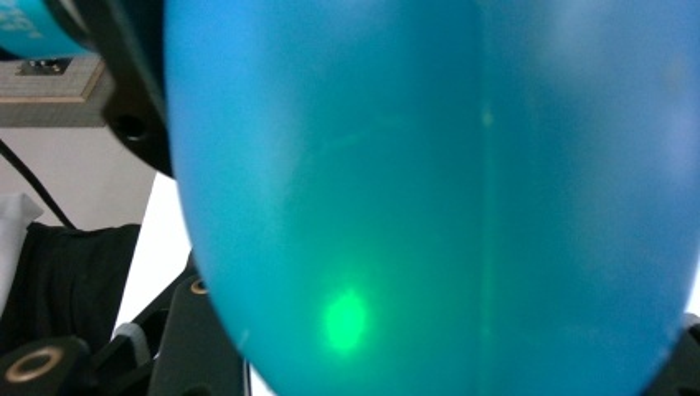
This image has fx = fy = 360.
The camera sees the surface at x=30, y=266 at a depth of 36.8 centimeters.
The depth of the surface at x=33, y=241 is 39.5 centimeters.
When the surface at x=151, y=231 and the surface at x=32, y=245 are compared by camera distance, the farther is the surface at x=32, y=245.
